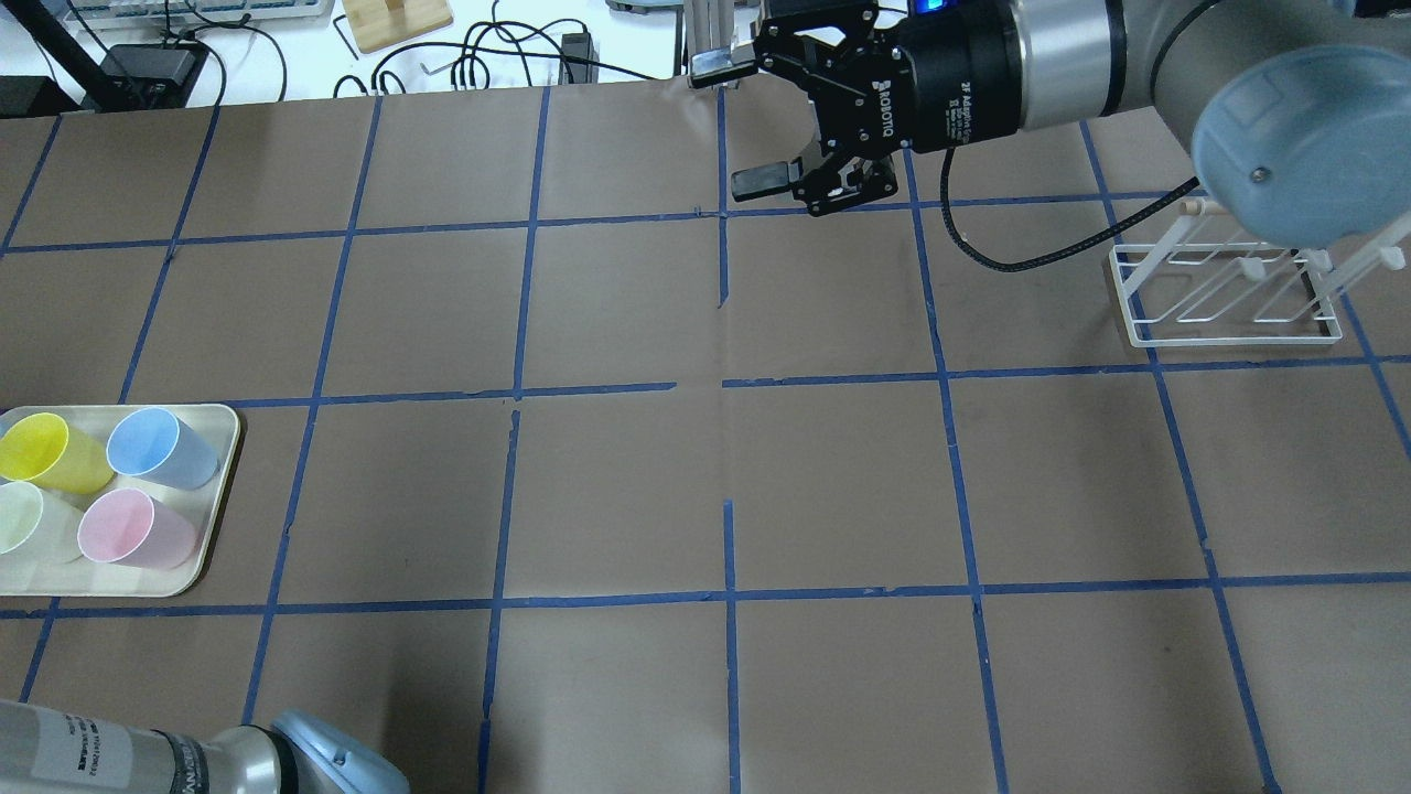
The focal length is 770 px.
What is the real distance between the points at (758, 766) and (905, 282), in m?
0.56
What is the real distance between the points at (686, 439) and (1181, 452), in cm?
53.4
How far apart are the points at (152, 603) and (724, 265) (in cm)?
72.8
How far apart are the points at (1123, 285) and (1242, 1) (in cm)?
60.9
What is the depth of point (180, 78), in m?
1.23
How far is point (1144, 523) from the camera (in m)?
0.80
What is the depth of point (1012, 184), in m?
0.98
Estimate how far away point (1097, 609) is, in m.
0.77
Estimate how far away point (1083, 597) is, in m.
0.77
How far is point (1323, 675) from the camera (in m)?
0.73
